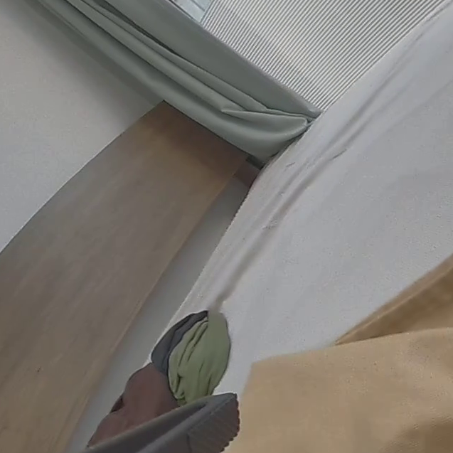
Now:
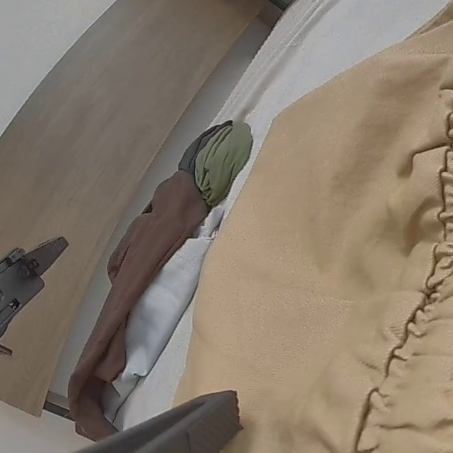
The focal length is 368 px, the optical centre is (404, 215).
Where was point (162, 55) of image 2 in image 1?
[137, 218]
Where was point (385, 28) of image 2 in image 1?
[376, 243]
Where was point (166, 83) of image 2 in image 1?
[140, 248]
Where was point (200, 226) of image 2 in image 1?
hidden
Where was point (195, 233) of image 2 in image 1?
out of view
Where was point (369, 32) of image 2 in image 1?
[356, 241]
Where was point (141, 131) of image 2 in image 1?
[114, 299]
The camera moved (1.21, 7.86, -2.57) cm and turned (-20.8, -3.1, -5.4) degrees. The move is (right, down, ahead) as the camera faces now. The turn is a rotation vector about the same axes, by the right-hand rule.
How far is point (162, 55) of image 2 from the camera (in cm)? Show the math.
In image 1: (137, 218)
Lens distortion: too large to triangulate
Depth ≈ 93.4 cm
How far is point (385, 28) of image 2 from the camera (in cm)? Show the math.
In image 1: (376, 243)
Lens distortion: too large to triangulate
Depth ≈ 29.2 cm
